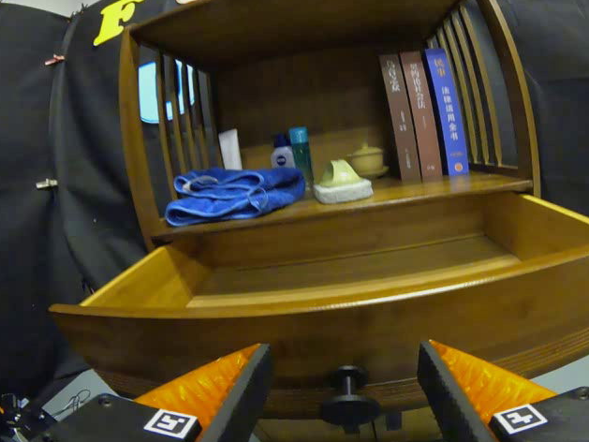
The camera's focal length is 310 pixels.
> What's the distance from my viewpoint to the folded blue towel at (233, 193)?
[1] 42.6 centimeters [2] 59.9 centimeters [3] 21.5 centimeters [4] 30.2 centimeters
1
> Where along the depth axis is the wooden drawer at (395, 317), counting from the camera?
[1] 66.8 centimeters [2] 14.9 centimeters [3] 141.6 centimeters [4] 31.5 centimeters
2
> How much greater is the camera distance to the small lidded pot at (366, 158) than to the countertop at (395, 196)?
[1] 19.7 centimeters [2] 83.5 centimeters [3] 171.8 centimeters [4] 40.6 centimeters
1
> Checking: how far is point (283, 37) from my camera right now?
[1] 245.6 centimeters [2] 112.7 centimeters [3] 23.7 centimeters [4] 51.7 centimeters
4
> Estimate how far from the lens point (299, 191) is.
[1] 88.8 centimeters [2] 51.0 centimeters
2
> Which is nearer in depth, point (528, 272) or point (179, 95)?
[1] point (179, 95) [2] point (528, 272)
2
> Using depth, how far is the wooden drawer at (395, 317) from point (124, 405)?
[1] 21.9 centimeters [2] 35.0 centimeters [3] 13.7 centimeters [4] 8.6 centimeters
3
> How far does the camera sit from point (197, 86)?
[1] 57.9 centimeters [2] 121.5 centimeters [3] 535.1 centimeters [4] 254.9 centimeters
1
